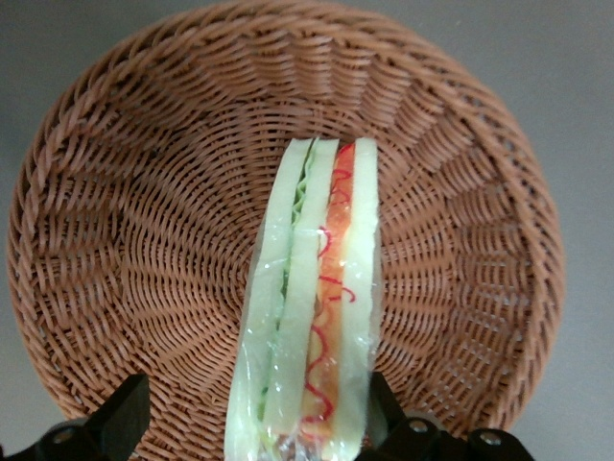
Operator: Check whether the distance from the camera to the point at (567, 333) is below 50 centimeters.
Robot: yes
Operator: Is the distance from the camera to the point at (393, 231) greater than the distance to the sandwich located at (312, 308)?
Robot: yes
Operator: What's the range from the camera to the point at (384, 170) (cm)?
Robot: 21.1 centimeters.
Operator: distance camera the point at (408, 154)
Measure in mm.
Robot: The depth is 212 millimeters.
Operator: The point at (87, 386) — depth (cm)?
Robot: The point at (87, 386) sits about 23.0 centimeters away.
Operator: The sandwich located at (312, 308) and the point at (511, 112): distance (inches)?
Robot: I get 6.9 inches.
